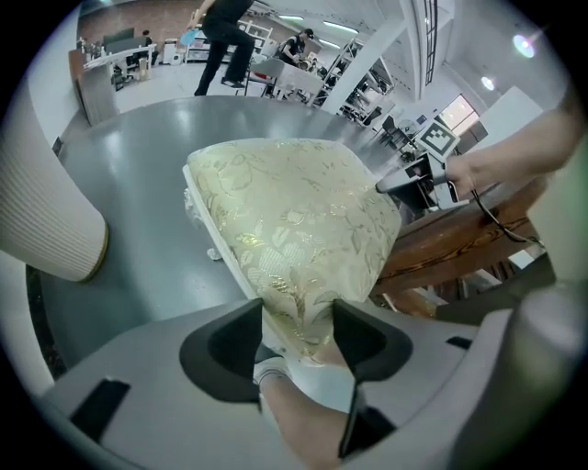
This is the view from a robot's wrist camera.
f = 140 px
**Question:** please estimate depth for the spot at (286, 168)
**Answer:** 14.0 cm

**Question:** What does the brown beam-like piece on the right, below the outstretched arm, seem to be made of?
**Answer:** wood

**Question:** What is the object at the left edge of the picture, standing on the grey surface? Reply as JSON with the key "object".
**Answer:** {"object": "white ribbed column"}

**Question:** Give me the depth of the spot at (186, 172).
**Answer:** 11.3 cm

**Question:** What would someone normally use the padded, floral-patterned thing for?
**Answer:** sitting on

